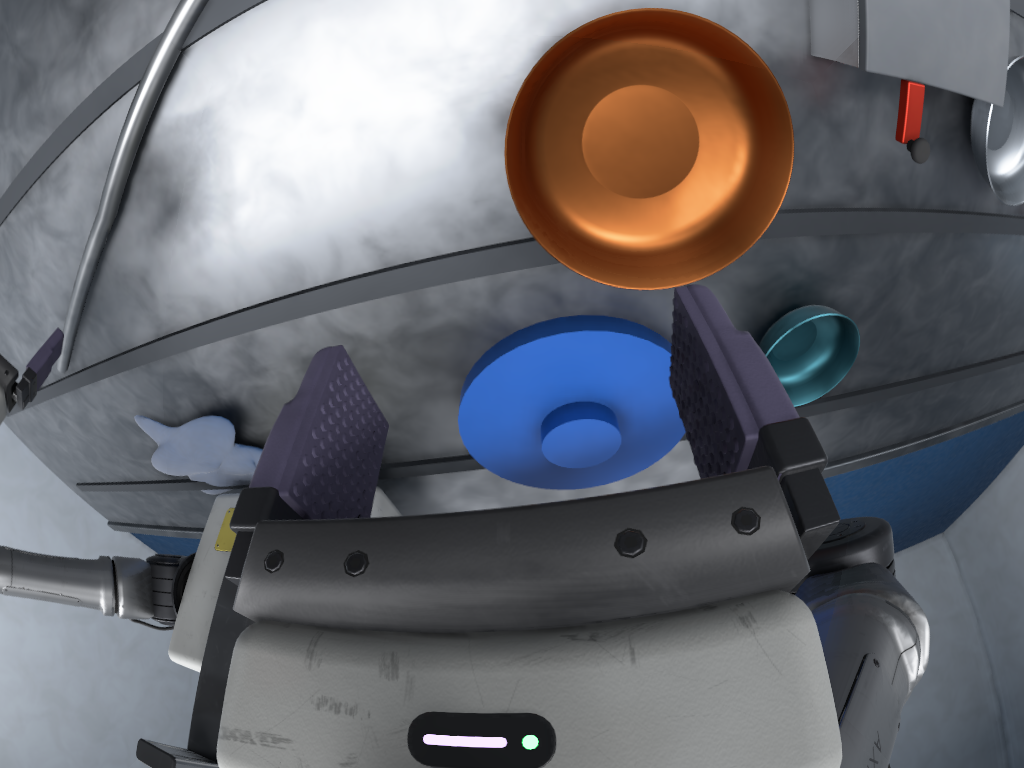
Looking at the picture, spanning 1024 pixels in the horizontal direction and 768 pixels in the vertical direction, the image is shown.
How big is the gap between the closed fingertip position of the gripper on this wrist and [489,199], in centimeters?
23.5

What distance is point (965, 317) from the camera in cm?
38.0

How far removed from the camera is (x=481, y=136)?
28.6 centimetres

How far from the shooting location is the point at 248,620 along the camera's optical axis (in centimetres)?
37.6

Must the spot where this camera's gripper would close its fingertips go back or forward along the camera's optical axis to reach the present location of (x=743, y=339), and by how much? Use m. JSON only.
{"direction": "back", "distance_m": 0.039}

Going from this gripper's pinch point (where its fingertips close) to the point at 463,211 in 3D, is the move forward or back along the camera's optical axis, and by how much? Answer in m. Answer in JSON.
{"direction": "forward", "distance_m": 0.197}

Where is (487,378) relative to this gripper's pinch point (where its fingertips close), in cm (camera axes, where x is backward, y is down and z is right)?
(-29.1, 0.1, -2.4)

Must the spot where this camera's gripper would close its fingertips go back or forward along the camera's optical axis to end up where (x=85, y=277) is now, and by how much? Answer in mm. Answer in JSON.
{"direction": "forward", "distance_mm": 183}

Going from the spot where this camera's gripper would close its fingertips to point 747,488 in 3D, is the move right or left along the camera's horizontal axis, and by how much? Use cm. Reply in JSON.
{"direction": "right", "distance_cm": 3.6}

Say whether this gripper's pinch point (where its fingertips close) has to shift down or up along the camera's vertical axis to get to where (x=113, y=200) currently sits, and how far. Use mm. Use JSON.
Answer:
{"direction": "up", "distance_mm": 163}

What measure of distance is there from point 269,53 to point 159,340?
344 millimetres

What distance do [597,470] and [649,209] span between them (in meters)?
0.326

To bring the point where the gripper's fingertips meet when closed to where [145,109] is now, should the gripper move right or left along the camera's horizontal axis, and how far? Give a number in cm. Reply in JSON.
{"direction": "left", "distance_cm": 29.2}

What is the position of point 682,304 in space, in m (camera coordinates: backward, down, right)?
(-0.107, -0.020, 0.044)

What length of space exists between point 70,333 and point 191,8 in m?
0.437

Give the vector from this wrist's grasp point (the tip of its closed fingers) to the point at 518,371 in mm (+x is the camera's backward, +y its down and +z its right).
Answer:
(-285, -6, 6)

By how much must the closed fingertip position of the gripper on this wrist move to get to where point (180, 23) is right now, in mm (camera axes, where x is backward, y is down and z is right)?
(-45, -251, -237)

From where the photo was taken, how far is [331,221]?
1.076 ft

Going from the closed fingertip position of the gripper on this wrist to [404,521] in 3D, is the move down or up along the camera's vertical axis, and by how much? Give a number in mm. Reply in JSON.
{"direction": "down", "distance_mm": 29}

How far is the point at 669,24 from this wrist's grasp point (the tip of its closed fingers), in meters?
0.240
